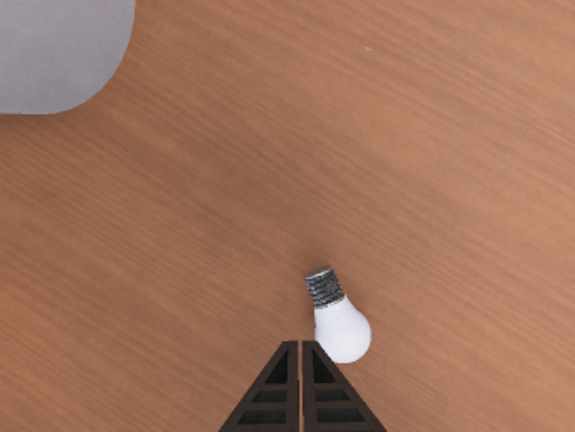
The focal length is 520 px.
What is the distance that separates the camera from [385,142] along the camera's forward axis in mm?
180

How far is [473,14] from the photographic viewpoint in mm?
167

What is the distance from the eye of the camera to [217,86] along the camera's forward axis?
0.19 m

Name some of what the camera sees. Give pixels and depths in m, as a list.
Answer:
- bulb [337,318]: 0.176 m

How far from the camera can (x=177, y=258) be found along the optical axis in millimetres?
206

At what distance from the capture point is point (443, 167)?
177mm

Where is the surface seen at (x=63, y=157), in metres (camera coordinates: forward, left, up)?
(0.211, 0.089, 0.023)

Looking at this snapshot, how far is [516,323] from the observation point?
0.586 ft

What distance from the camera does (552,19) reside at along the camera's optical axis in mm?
162

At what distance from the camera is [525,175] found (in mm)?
171
